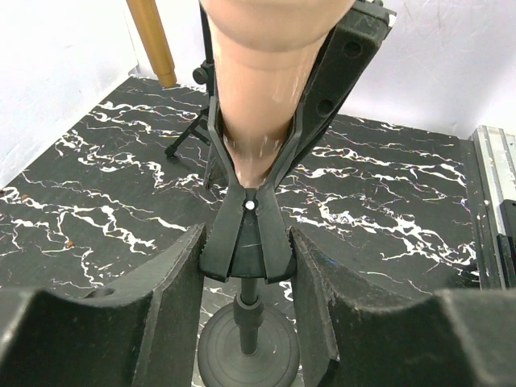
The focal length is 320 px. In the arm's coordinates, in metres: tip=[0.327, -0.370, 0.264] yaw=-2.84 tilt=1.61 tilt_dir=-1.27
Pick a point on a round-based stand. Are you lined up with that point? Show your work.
Round-based stand: at (224, 367)
Going straight down, the gripper lands at: (248, 234)
Error right in the image ≈ -0.025 m
Error up in the image ≈ 0.003 m
Image right, in the arm's axes = (cos(yaw), sin(yaw)) = (cos(-2.84), sin(-2.84)) = (-0.955, -0.297)
Image up, in the arm's axes = (-sin(yaw), cos(yaw)) = (0.297, -0.955)
Move = error right × image right + error up × image up = -0.025 × (-0.955, -0.297) + 0.003 × (0.297, -0.955) = (0.025, 0.005) m
Goal = tip + move = (0.327, -0.370) + (0.025, 0.005) = (0.352, -0.365) m
Length of the move = √(0.025² + 0.005²) = 0.025 m
Lined up (within 0.02 m)? 0.025 ≥ 0.02, so no
